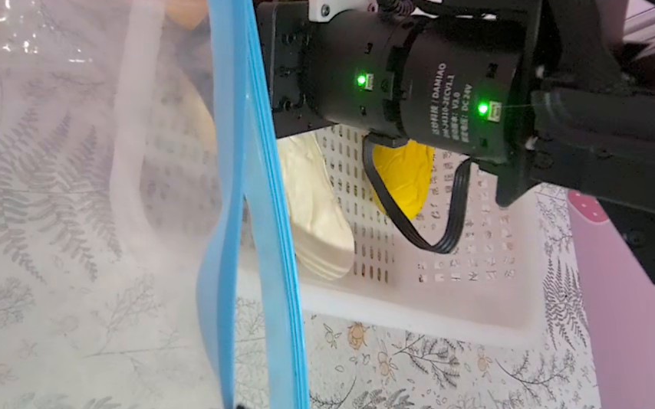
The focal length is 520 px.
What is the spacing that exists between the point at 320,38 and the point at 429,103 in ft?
0.23

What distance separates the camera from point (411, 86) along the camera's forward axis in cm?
23.5

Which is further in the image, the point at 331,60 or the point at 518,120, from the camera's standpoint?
the point at 331,60

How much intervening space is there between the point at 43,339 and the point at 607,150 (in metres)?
0.28

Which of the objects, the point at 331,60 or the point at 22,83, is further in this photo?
the point at 22,83

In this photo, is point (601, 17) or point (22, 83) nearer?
point (601, 17)

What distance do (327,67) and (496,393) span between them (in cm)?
41.2

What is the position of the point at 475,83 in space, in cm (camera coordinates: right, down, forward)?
(5.7, -4.6, 21.7)

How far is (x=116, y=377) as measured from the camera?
0.30m

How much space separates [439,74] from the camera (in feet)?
0.74

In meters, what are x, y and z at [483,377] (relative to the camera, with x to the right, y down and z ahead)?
(0.143, 0.152, 0.553)

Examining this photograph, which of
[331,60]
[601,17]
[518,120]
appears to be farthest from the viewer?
[331,60]

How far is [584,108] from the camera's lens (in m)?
0.18

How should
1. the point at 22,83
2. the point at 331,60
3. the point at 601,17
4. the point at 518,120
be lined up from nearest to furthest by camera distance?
1. the point at 601,17
2. the point at 518,120
3. the point at 331,60
4. the point at 22,83

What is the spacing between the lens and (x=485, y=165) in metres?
0.24

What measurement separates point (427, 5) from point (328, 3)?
5.9 centimetres

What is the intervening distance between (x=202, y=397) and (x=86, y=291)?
0.332 feet

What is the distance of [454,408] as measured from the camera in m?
0.51

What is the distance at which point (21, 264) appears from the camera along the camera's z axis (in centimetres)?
27.1

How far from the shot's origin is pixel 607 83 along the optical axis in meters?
0.19

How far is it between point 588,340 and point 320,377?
44.2 cm

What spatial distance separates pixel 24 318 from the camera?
0.883ft

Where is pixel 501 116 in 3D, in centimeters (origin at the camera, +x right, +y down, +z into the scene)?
(6.5, -3.3, 21.4)
